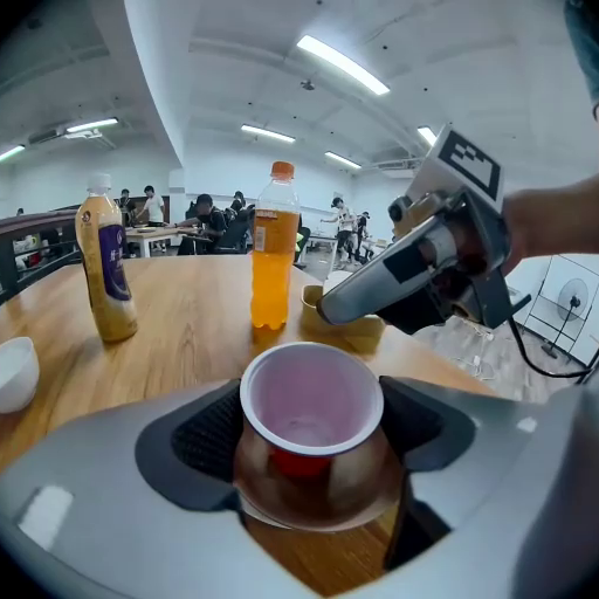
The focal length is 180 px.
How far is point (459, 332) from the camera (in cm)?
210.9
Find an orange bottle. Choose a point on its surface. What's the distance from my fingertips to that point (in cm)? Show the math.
Where the fingertips would meet: pixel (328, 378), depth ≈ 11.0 cm
Orange bottle: pixel (276, 217), depth ≈ 21.2 cm
Ahead = object depth − fingertip depth = 21.2 − 11.0 = 10.2 cm
Right of the fingertips ≈ -5.9 cm
Down from the fingertips ≈ -15.7 cm
Straight-line distance = √(ahead² + right² + down²) = √(10.2² + (-5.9)² + (-15.7)²) = 19.6 cm
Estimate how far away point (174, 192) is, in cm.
362.0
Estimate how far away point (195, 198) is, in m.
4.047
